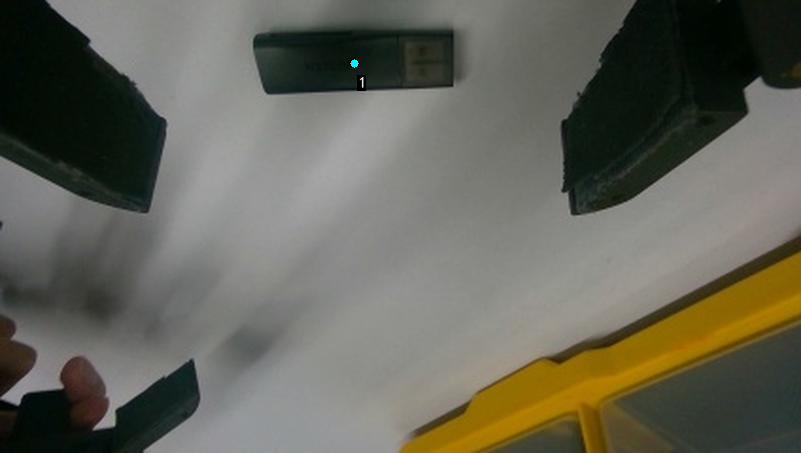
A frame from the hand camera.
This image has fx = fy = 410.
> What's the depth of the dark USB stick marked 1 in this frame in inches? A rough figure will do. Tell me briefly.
5 in or so.
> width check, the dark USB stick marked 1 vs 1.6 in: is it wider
No.
